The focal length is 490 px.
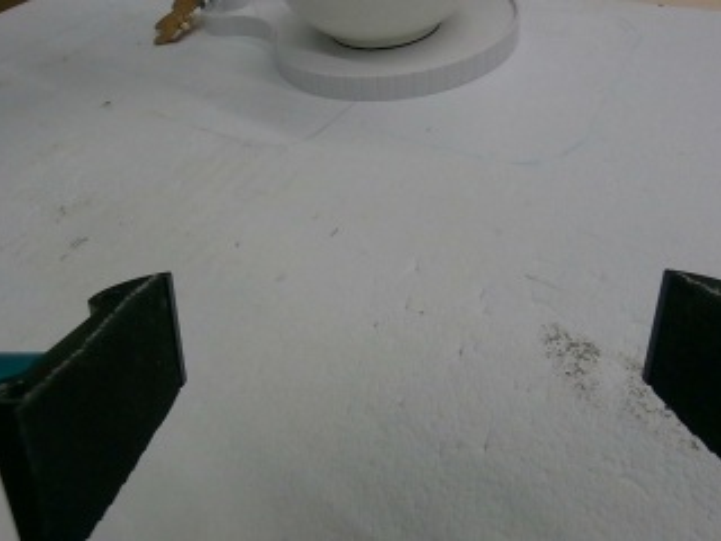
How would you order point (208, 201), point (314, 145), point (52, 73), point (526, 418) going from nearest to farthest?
point (526, 418)
point (208, 201)
point (314, 145)
point (52, 73)

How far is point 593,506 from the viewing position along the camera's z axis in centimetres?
13.0

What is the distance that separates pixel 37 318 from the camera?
204 millimetres

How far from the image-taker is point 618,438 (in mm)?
141

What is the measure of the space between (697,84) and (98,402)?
30.8 cm

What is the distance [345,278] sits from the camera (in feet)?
0.646

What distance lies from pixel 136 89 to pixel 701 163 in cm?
34.4

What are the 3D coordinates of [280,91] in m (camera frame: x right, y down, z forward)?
(-0.051, -0.114, 0.311)

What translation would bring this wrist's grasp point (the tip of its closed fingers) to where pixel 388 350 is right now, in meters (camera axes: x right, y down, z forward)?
(0.001, 0.022, 0.059)

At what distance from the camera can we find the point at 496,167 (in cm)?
23.1

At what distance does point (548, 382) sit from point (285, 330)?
93 millimetres

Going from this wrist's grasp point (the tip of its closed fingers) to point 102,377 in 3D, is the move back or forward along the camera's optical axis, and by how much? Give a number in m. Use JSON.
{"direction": "back", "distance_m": 0.040}

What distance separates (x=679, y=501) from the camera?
0.128 m

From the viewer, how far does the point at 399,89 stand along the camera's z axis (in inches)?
11.10

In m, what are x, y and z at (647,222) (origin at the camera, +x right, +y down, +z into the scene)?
(0.115, -0.019, 0.196)

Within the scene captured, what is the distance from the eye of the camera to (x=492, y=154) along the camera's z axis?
0.782 ft

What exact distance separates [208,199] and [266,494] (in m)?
0.151

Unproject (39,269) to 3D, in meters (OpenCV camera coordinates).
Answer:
(-0.149, -0.001, 0.225)

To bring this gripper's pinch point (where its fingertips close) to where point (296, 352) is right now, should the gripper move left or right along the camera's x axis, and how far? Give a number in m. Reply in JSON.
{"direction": "left", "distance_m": 0.032}

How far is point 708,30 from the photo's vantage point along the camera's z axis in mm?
292

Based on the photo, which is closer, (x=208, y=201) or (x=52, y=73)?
(x=208, y=201)

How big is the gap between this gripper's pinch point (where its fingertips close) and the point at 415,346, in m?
0.063

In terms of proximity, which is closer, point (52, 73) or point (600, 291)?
point (600, 291)

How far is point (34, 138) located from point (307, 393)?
0.274 m

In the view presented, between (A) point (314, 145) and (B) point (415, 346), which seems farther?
(A) point (314, 145)

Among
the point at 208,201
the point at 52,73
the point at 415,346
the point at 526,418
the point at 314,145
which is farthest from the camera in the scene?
the point at 52,73

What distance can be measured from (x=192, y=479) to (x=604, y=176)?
0.667 ft
